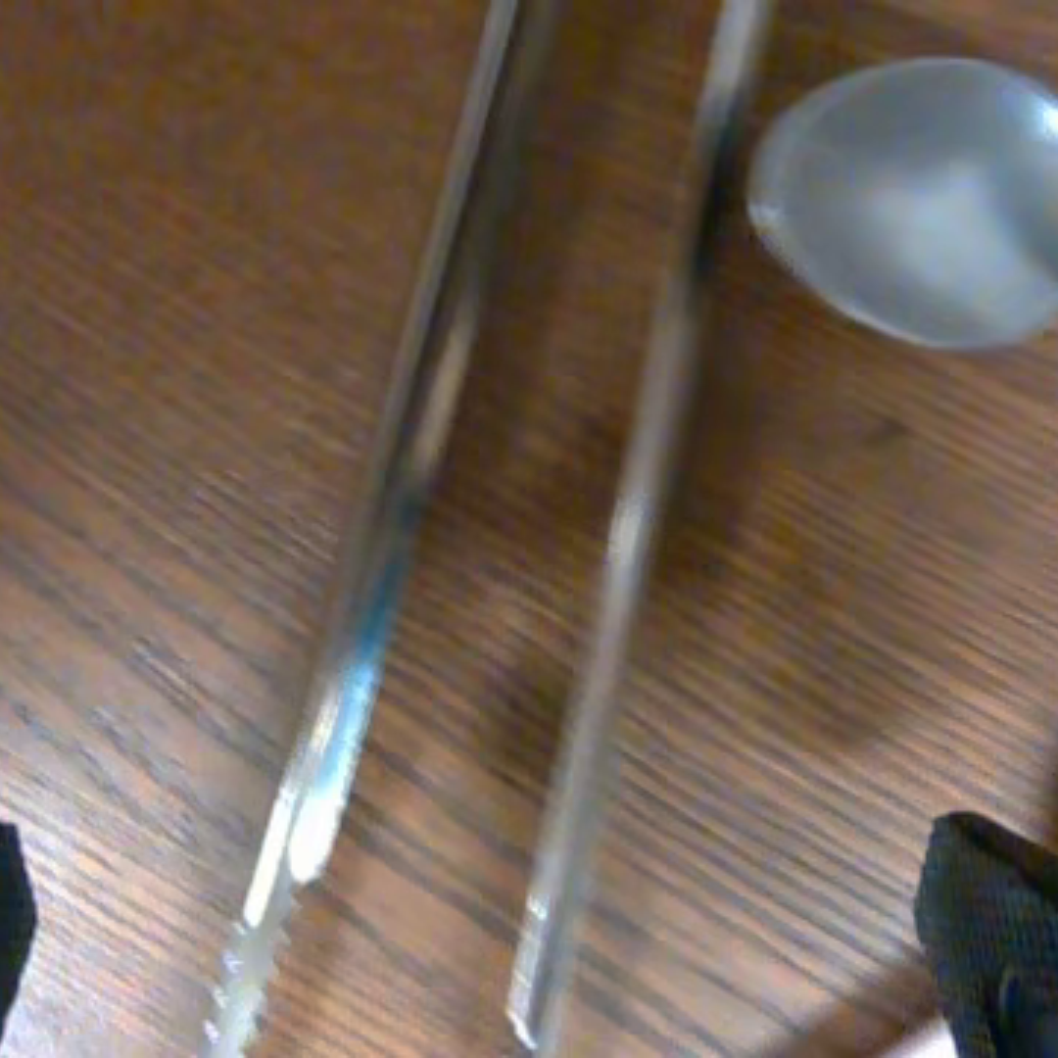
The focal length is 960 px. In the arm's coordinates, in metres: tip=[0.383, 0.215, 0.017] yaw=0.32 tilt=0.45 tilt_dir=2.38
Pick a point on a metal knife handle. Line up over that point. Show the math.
Metal knife handle: at (586, 762)
Spot straight below the gripper: (522, 782)
Error right in the image: about 0.009 m
Error up in the image: about 0.003 m
Image right, in the arm's axes = (cos(yaw), sin(yaw)) = (cos(0.32), sin(0.32)) = (0.949, 0.315)
Image up, in the arm's axes = (-sin(yaw), cos(yaw)) = (-0.315, 0.949)
Move = error right * image right + error up * image up = 0.009 * (0.949, 0.315) + 0.003 * (-0.315, 0.949) = (0.008, 0.006) m
Goal = tip + move = (0.383, 0.215) + (0.008, 0.006) = (0.391, 0.221) m
Distance to move = sqrt(0.008^2 + 0.006^2) = 0.010 m
Lined up before moving (within 0.02 m)? 0.010 < 0.02, so yes
